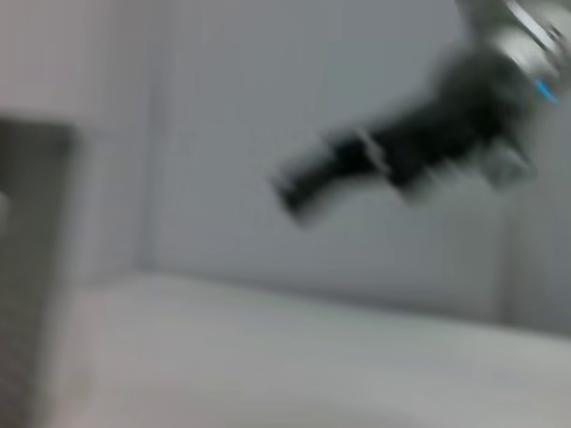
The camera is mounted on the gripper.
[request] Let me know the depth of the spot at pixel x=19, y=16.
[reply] 69.3 cm.
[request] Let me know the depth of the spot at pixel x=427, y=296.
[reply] 83.6 cm.
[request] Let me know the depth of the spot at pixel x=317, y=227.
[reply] 85.9 cm.
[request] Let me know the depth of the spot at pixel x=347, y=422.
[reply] 50.8 cm.
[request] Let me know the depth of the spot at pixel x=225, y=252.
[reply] 89.0 cm.
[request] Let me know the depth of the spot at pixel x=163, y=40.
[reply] 88.4 cm.
